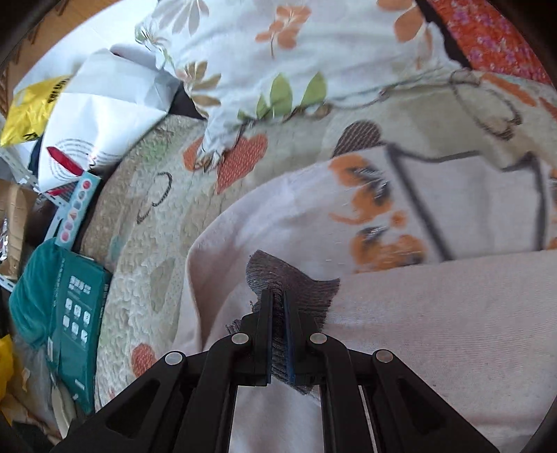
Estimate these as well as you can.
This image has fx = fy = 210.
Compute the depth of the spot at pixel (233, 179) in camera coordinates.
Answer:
About 7.9 in
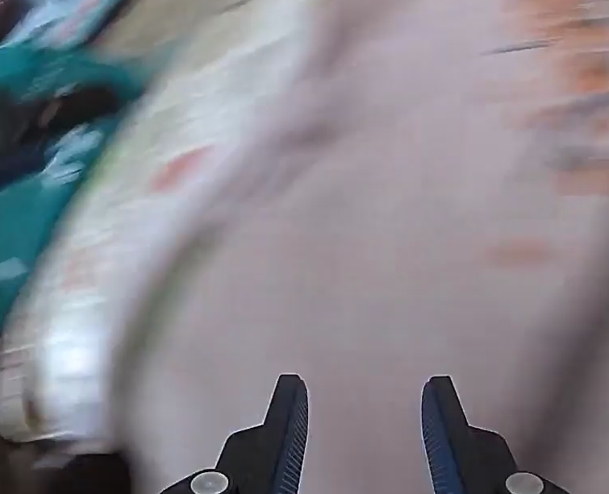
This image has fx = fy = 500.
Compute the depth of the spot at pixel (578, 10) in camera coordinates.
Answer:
About 8.1 in
